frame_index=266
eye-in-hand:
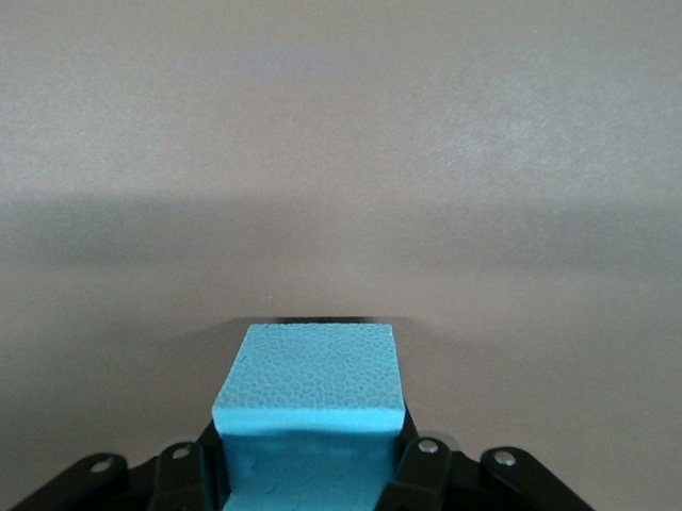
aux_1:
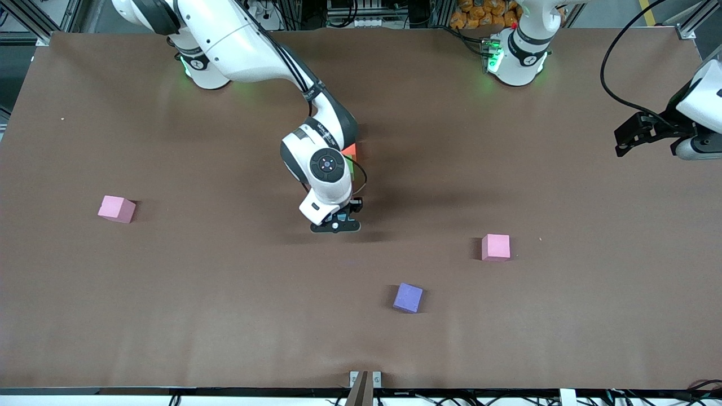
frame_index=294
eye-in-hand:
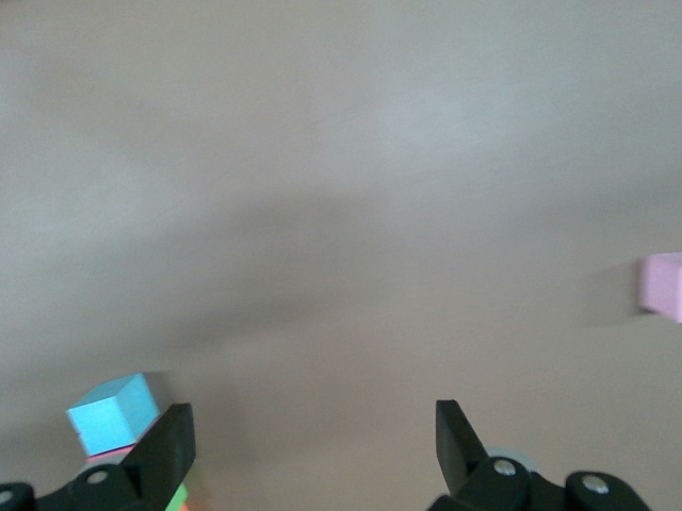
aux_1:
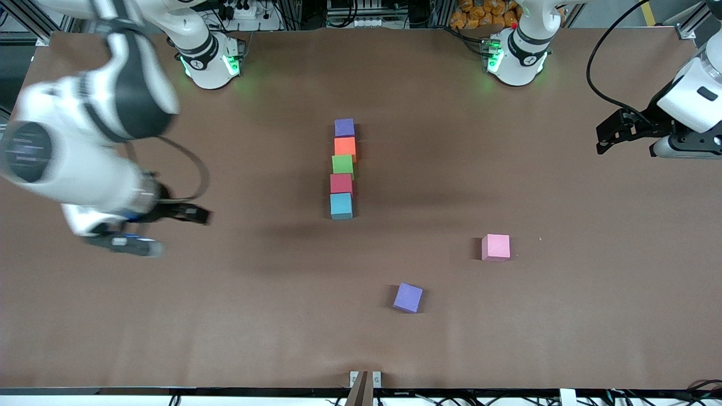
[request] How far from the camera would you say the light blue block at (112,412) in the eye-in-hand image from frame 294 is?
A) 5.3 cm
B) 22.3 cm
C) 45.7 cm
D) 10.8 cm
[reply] C
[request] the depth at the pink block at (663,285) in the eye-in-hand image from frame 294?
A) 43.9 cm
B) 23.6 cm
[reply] A
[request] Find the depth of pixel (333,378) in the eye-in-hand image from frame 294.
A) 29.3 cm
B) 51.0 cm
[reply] B
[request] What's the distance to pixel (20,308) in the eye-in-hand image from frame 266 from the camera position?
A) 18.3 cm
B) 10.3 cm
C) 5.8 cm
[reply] A
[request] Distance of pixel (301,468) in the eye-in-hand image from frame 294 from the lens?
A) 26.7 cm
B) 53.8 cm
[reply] B
